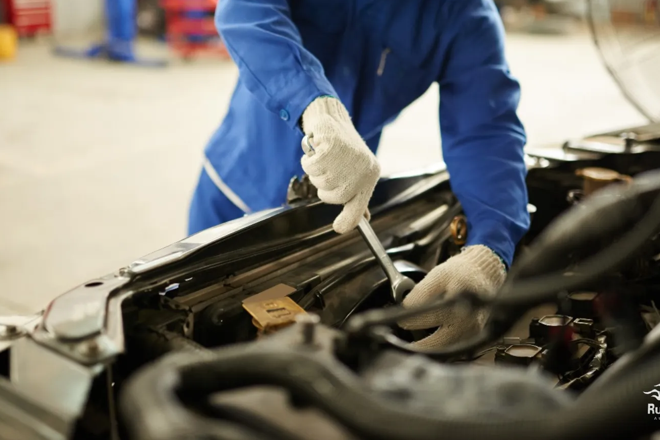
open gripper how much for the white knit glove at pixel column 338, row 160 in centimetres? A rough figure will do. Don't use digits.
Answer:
ten centimetres
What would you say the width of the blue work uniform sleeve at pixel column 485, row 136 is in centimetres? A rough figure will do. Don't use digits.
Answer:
fourteen centimetres
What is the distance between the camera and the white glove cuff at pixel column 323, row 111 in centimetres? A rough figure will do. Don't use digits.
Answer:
one hundred seventy-seven centimetres
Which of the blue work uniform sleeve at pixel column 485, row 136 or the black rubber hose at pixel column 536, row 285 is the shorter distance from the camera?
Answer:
the black rubber hose
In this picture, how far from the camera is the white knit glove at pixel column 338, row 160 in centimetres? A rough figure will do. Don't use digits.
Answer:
one hundred seventy-one centimetres
